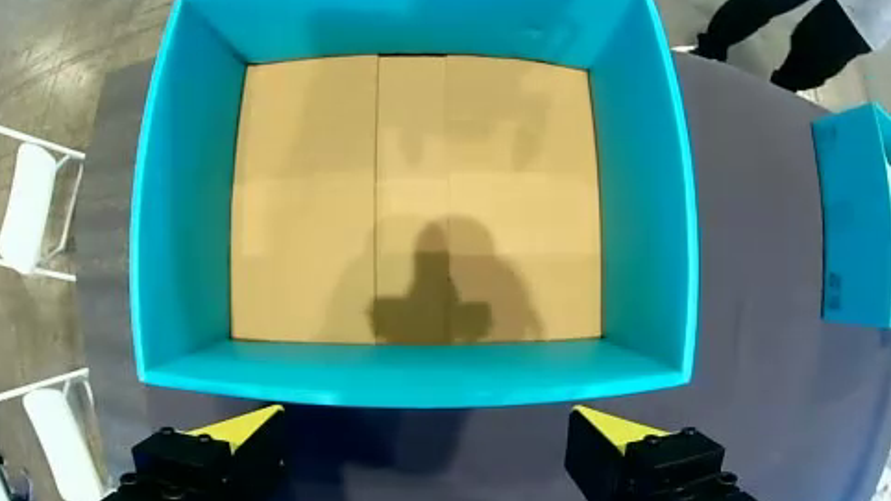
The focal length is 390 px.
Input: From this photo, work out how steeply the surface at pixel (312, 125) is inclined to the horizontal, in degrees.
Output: 0
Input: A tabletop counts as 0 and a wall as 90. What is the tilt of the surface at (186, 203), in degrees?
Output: 89
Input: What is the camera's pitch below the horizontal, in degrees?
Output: 87
